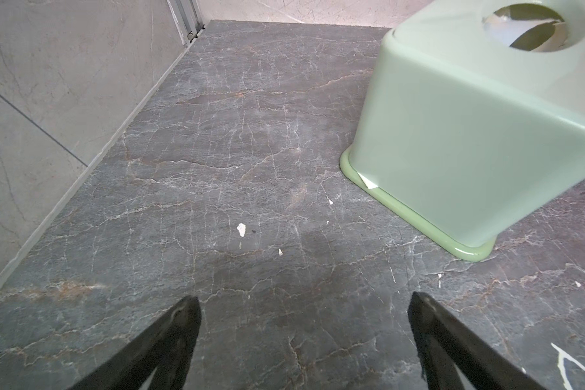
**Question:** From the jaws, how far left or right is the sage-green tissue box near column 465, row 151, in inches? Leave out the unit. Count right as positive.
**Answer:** 3.2

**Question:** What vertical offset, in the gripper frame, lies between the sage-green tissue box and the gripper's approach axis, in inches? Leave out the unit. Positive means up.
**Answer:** 2.1

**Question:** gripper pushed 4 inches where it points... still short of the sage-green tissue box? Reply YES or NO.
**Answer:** NO.

